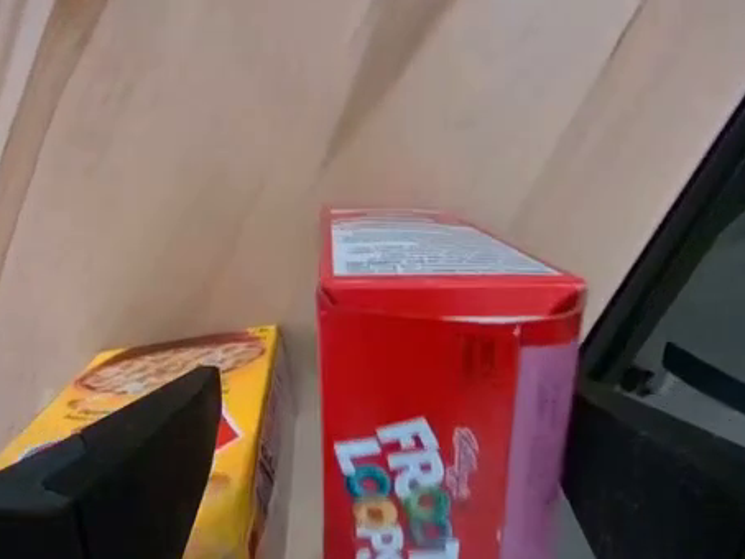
end effector tip to the red box at 453,314 distance	3 centimetres
left/right shift for the yellow cereal box at 127,372	8 centimetres to the left
